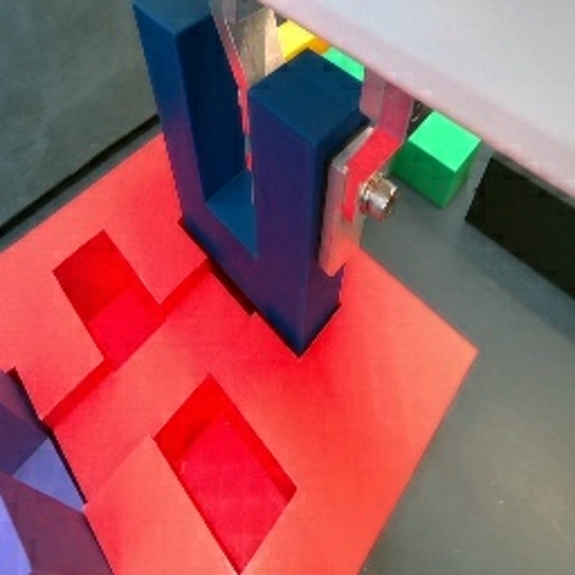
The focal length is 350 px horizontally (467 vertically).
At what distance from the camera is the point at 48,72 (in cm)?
29.9

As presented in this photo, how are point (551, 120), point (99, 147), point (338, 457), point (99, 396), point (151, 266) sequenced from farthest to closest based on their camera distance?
point (99, 147), point (151, 266), point (99, 396), point (338, 457), point (551, 120)

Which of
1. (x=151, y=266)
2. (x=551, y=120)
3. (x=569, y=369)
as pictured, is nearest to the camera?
(x=551, y=120)

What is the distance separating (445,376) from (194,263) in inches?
5.52

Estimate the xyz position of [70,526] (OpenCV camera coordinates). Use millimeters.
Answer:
(-77, 65, 128)

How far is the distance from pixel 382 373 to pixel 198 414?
0.324 ft

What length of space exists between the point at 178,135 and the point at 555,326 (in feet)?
0.846

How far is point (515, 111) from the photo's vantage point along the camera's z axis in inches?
2.30

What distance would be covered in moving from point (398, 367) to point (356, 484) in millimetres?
48

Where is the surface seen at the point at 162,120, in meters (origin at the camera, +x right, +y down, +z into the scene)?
(-0.060, -0.065, 0.179)

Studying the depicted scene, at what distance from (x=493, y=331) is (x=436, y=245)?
0.063 meters

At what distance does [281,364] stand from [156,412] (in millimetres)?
65

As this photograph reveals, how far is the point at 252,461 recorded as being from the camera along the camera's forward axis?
7.65 inches

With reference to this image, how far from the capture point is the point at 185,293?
0.667ft

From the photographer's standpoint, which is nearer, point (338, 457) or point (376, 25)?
point (376, 25)

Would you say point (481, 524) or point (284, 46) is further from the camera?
point (284, 46)

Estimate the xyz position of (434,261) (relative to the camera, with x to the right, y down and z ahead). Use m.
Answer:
(0.117, -0.016, 0.265)

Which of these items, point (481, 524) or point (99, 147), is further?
point (99, 147)

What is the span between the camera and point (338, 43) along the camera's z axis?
78 mm

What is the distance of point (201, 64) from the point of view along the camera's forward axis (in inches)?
5.78

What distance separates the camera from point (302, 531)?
14.1cm

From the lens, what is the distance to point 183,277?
199mm

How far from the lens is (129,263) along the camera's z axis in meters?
0.204
